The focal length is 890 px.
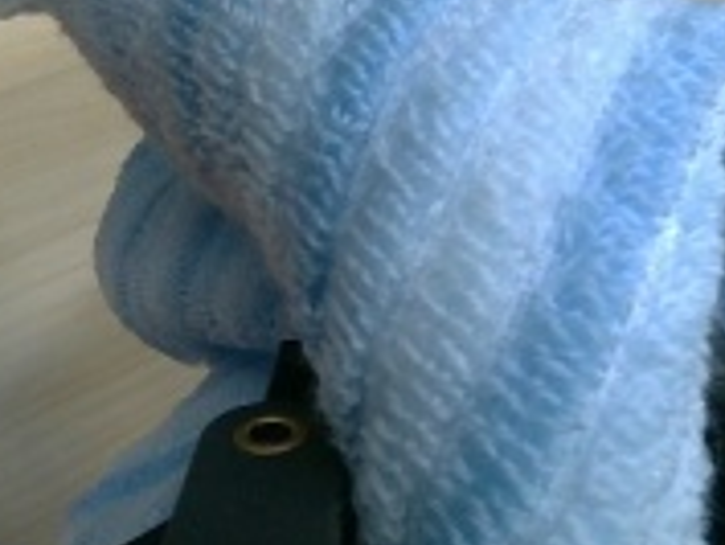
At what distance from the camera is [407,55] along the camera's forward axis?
7.6cm

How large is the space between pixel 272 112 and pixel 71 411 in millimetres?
224

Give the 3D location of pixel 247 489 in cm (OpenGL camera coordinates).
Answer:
(-0.9, -1.7, -7.1)

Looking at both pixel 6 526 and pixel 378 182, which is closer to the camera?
pixel 378 182

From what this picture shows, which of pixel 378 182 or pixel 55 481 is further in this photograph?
pixel 55 481

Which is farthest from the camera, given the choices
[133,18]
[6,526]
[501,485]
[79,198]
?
[79,198]

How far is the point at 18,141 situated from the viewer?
0.319m

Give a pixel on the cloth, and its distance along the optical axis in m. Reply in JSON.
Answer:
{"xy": [509, 215], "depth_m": 0.070}

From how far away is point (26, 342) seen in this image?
28.8 cm

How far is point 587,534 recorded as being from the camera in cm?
6.6

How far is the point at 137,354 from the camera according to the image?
295 millimetres

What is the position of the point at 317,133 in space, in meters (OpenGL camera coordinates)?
(-0.004, 0.012, -0.078)

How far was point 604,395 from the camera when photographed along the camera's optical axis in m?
0.067

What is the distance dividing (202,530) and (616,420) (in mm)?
32

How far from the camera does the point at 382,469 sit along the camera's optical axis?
0.072 metres

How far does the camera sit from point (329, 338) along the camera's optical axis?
0.253ft

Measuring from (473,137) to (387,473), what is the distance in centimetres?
2.8
